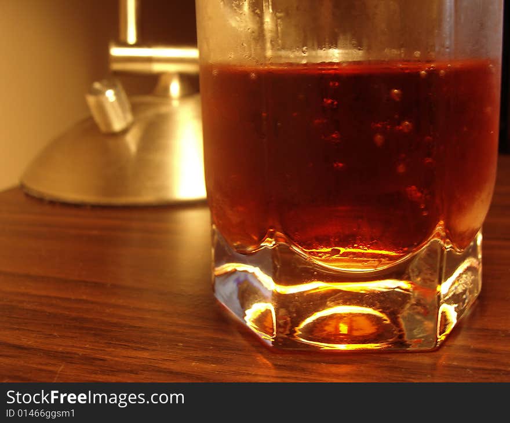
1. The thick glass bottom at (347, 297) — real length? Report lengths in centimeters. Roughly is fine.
Roughly 7 cm at its longest.
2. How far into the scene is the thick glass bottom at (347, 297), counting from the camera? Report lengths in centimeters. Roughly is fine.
The camera is 27 cm from the thick glass bottom at (347, 297).
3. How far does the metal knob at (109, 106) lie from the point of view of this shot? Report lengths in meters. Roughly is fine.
Close to 0.47 m.
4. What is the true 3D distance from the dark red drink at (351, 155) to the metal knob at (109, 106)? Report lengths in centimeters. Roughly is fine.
That's roughly 24 cm.
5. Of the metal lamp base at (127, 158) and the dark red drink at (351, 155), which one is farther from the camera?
The metal lamp base, by depth.
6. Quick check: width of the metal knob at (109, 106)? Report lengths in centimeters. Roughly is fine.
Probably around 2 cm.
